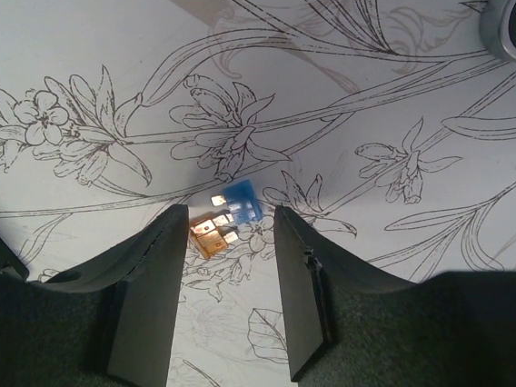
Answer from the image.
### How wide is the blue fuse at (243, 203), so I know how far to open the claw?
Approx. 1.3 centimetres

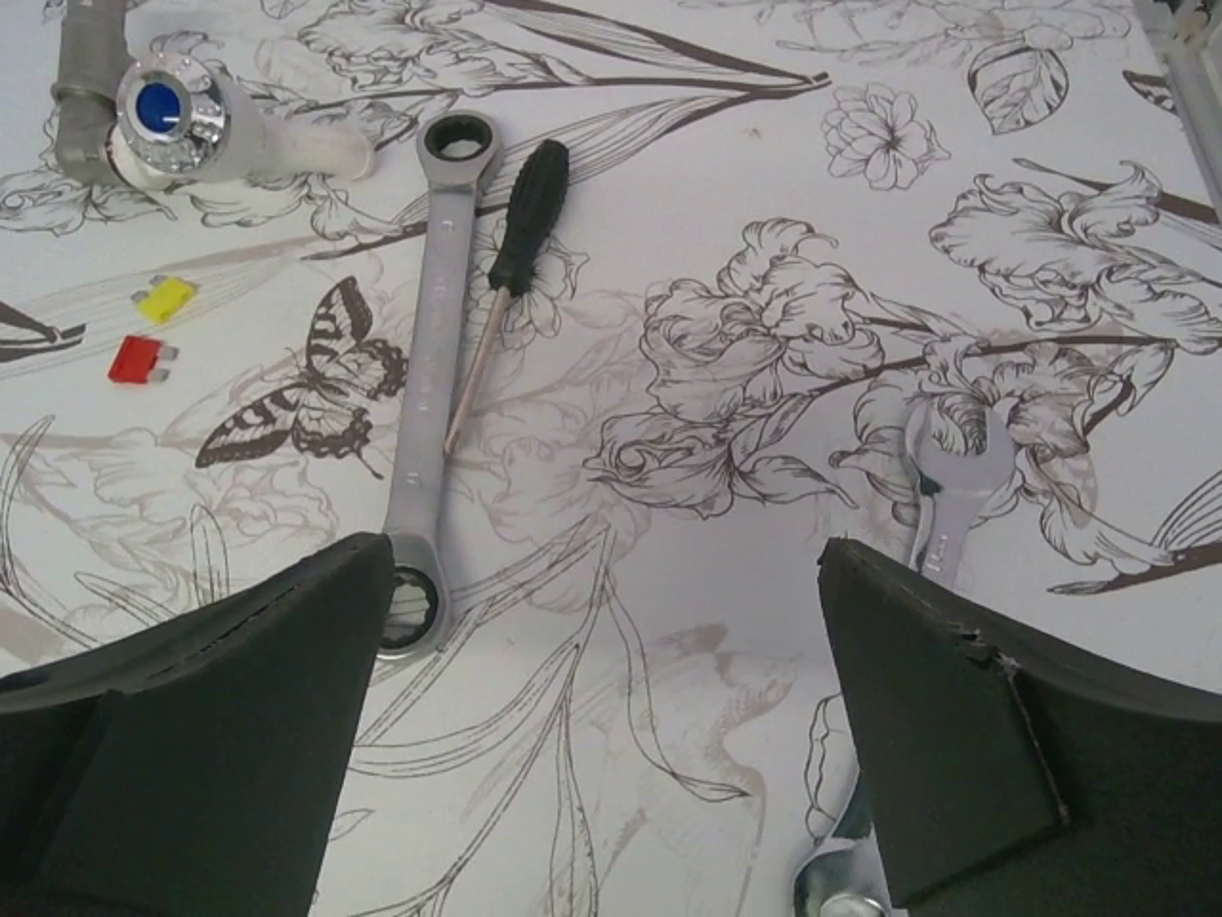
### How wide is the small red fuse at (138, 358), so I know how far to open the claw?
Approx. 2.0 centimetres

